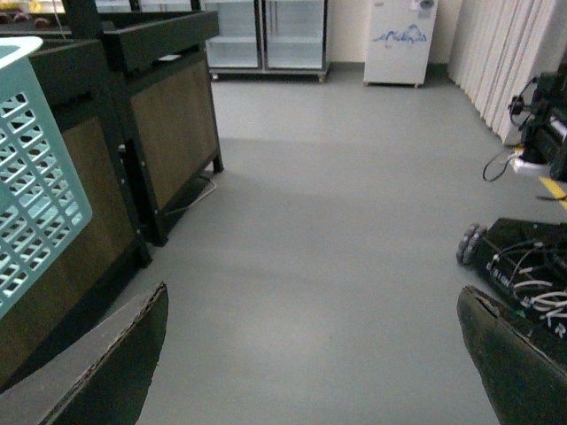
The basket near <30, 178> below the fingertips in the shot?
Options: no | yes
no
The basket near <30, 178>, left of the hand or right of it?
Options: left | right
left
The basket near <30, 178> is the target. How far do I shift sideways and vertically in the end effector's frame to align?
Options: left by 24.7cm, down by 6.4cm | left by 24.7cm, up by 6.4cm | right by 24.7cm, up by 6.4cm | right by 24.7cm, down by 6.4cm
left by 24.7cm, down by 6.4cm
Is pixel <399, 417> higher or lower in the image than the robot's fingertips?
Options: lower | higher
lower
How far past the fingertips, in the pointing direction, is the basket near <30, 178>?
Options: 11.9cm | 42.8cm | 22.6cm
22.6cm
